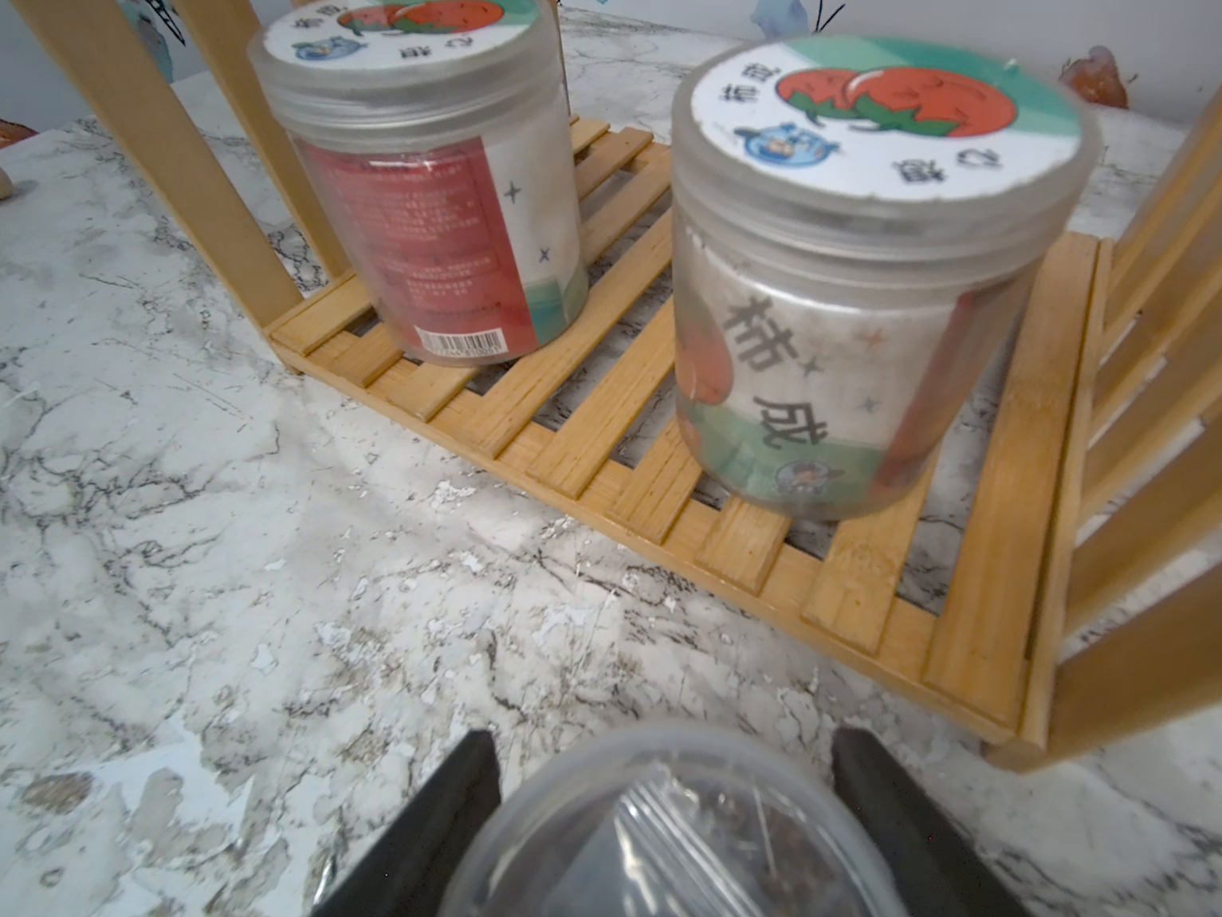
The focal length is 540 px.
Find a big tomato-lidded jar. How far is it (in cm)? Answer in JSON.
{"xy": [414, 92], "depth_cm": 13.2}
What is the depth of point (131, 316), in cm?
25.5
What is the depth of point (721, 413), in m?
0.139
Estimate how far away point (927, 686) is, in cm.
13.0
